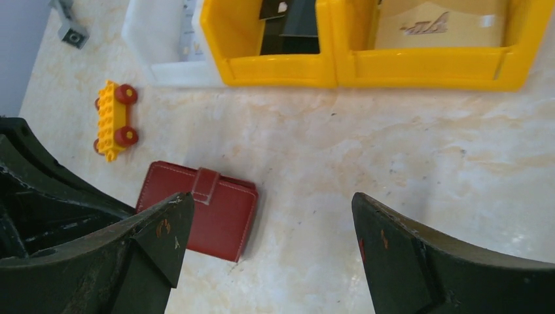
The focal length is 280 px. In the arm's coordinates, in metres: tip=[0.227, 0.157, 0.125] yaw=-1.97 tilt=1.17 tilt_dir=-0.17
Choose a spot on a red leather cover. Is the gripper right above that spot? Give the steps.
Red leather cover: pixel (224, 195)
Spot straight below the gripper: (335, 210)
Offset right in the image ≈ -0.093 m
Offset up in the image ≈ 0.014 m
Image right, in the arm's axes = (cos(yaw), sin(yaw)) = (cos(-1.97), sin(-1.97)) = (-0.389, -0.921)
Image up, in the arm's axes = (-sin(yaw), cos(yaw)) = (0.921, -0.389)
Move = offset right × image right + offset up × image up = -0.093 × (-0.389, -0.921) + 0.014 × (0.921, -0.389) = (0.049, 0.080) m
New position = tip + move = (0.227, 0.157) + (0.049, 0.080) = (0.276, 0.237) m
Length of the move = √(0.049² + 0.080²) = 0.094 m
Lined up (within 0.02 m)? 0.094 ≥ 0.02, so no
